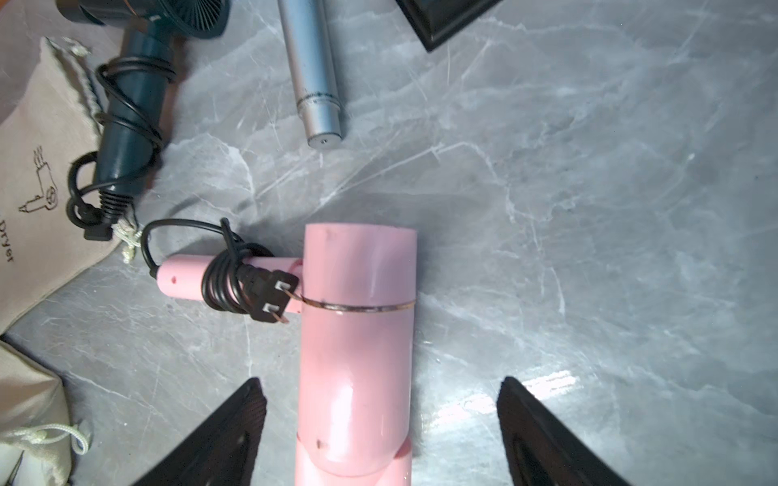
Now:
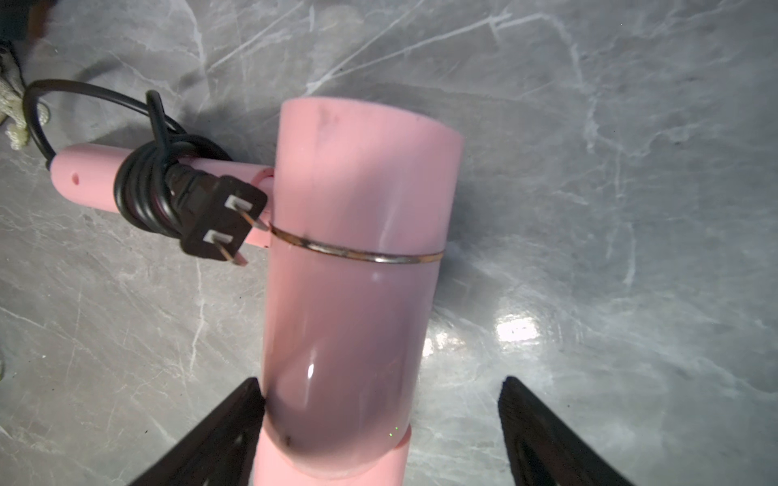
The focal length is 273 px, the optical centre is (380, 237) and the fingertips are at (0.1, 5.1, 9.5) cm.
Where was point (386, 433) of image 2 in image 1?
[390, 438]
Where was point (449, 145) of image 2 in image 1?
[408, 238]
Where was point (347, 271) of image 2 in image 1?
[351, 320]
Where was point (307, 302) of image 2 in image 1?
[326, 341]
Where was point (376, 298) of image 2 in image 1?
[370, 336]
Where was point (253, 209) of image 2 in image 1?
[291, 287]
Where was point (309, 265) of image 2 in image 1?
[327, 319]
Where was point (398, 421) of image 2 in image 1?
[398, 430]
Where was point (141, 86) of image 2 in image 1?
[212, 212]
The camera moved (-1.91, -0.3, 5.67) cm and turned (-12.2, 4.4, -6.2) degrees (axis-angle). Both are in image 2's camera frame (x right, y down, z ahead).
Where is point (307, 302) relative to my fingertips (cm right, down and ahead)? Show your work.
Match in image 1: (326, 341)
Lens distortion: small, but non-square pixels can throw off triangulation
Depth ≈ 8.1 cm
Right of the camera = (x - centre x) · depth / focal length = (307 - 380) · 8.1 / 273 = -2.2 cm
Down from the camera = (y - centre y) · depth / focal length = (302 - 237) · 8.1 / 273 = 1.9 cm
From the fingertips = (right, down, depth) - fingertips = (-2.2, 1.9, 8.1) - (0.1, 5.1, 9.5) = (-2.3, -3.2, -1.4) cm
Between the fingers? no
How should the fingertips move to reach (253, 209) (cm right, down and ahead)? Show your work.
Match in image 1: (291, 287)
Lens distortion: small, but non-square pixels can throw off triangulation
Depth ≈ 9.5 cm
Right of the camera = (x - centre x) · depth / focal length = (253 - 380) · 9.5 / 273 = -4.4 cm
Down from the camera = (y - centre y) · depth / focal length = (209 - 237) · 9.5 / 273 = -1.0 cm
From the fingertips = (right, down, depth) - fingertips = (-4.4, -1.0, 9.5) - (0.1, 5.1, 9.5) = (-4.5, -6.1, 0.0) cm
Between the fingers? no
